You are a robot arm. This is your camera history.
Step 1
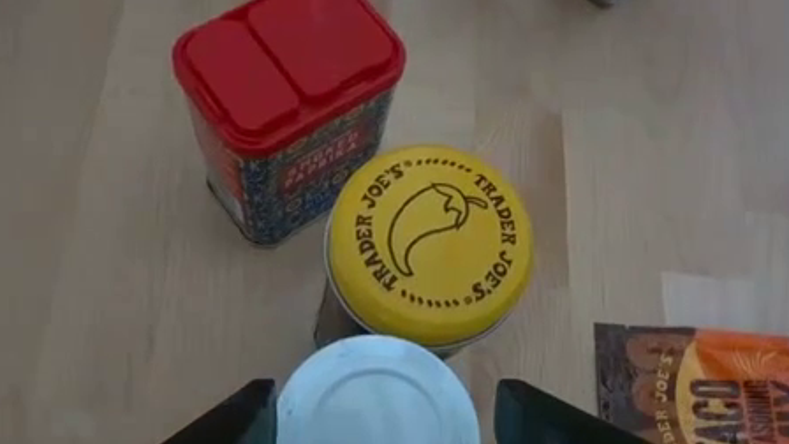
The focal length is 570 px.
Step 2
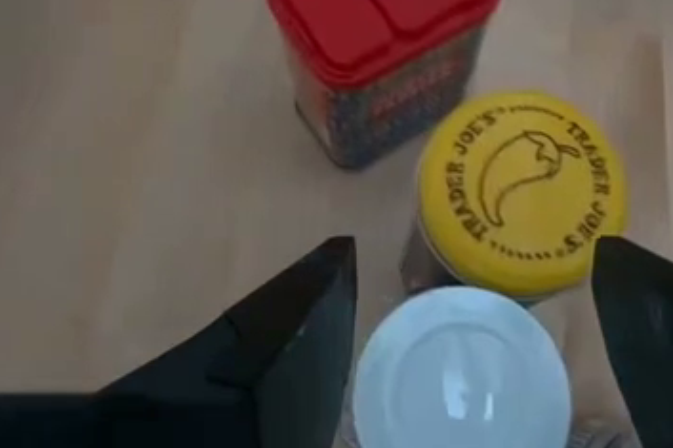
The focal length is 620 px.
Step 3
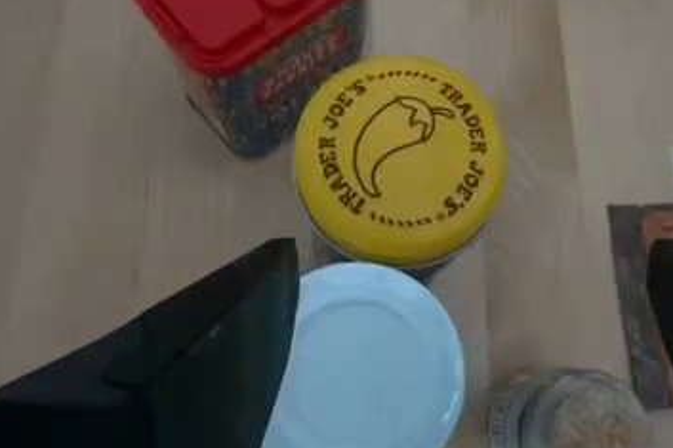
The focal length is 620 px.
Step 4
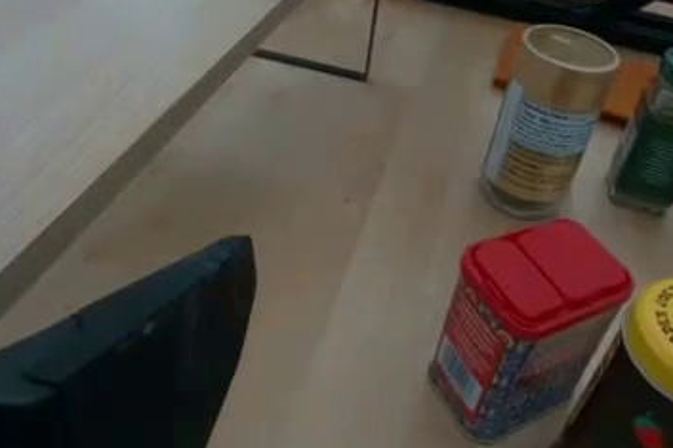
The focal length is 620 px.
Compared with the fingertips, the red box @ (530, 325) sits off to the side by 3 cm to the right.
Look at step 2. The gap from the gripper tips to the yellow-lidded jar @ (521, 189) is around 3 cm.
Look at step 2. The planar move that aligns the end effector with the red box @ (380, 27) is 2 cm to the left and 3 cm up.
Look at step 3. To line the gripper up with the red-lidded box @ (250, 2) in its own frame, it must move 4 cm up.
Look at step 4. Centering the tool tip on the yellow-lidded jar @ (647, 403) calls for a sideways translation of 6 cm to the right.
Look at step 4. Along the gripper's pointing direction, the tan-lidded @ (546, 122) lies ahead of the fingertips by 25 cm.
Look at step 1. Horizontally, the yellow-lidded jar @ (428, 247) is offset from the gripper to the right.
